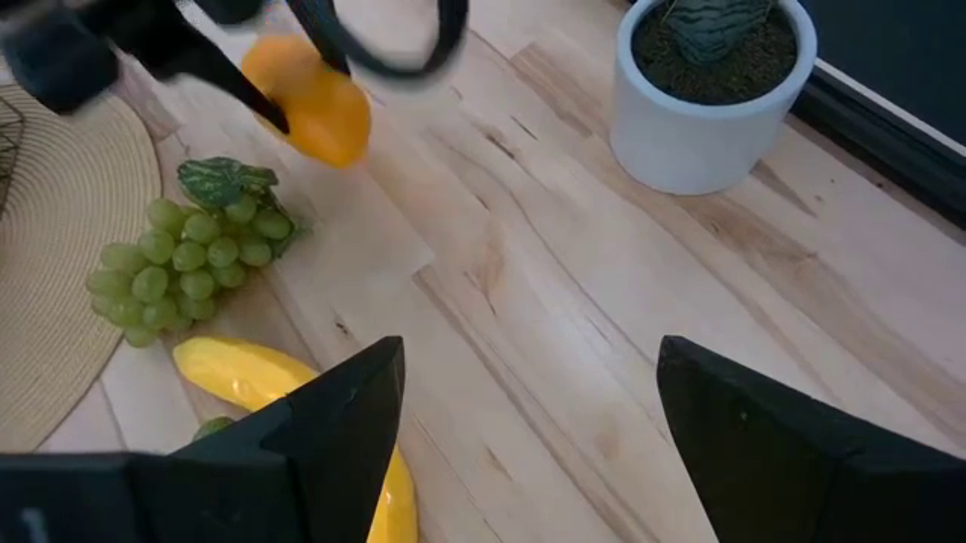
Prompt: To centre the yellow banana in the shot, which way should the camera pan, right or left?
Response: Left

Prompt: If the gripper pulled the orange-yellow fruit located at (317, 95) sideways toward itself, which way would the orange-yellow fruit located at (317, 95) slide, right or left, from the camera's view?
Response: Right

